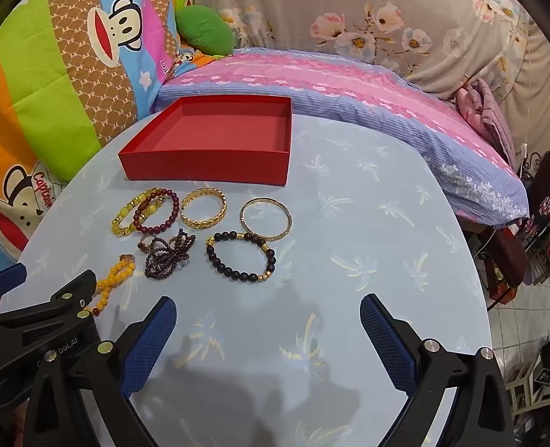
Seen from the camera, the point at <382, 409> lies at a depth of 4.9 inches.
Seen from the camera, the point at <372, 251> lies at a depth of 9.1 inches.
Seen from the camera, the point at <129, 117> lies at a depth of 16.3 inches.
